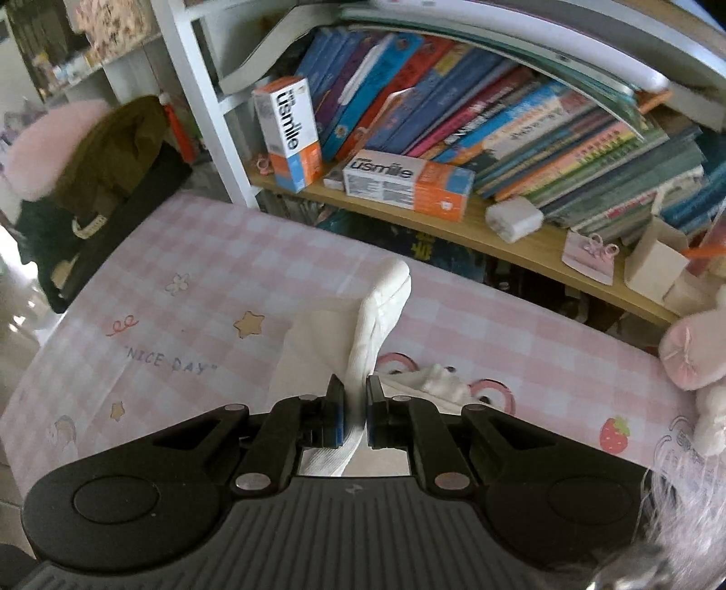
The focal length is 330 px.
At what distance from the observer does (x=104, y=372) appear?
13.89 inches

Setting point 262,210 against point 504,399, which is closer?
point 504,399

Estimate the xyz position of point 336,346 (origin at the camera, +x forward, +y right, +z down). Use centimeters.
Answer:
(14.0, -0.6, 1.9)

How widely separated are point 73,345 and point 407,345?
0.486 meters

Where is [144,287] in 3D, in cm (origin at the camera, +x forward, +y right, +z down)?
(42.8, -30.1, -2.1)

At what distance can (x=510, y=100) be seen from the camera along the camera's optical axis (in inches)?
10.07

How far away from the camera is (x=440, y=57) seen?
0.265 meters

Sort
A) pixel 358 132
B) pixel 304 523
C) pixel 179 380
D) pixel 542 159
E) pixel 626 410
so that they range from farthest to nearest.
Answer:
pixel 358 132
pixel 179 380
pixel 542 159
pixel 626 410
pixel 304 523

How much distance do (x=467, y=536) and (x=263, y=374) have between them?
0.308 meters

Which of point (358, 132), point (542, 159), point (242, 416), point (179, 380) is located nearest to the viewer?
point (242, 416)

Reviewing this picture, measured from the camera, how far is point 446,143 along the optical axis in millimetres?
338

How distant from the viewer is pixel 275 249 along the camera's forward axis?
0.428 meters

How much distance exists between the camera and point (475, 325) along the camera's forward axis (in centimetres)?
32.8

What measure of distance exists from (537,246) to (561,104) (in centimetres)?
15.9

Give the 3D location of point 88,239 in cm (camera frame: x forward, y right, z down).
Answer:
(48.3, -48.9, -11.6)

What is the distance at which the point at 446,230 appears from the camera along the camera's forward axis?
35.8 cm

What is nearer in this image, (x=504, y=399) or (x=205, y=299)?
(x=504, y=399)

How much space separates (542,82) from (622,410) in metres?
0.325

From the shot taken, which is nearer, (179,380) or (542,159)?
(542,159)

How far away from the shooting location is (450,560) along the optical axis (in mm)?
38

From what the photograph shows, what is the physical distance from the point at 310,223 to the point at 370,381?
0.413 meters

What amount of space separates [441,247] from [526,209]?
16.1 cm

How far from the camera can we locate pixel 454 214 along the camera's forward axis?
352 mm
